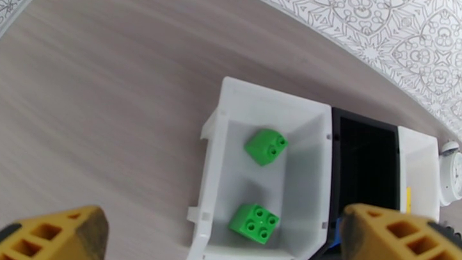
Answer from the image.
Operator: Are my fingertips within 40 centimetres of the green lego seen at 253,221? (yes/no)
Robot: Yes
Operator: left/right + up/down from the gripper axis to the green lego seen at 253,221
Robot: 3.1 centimetres to the right, 13.0 centimetres down
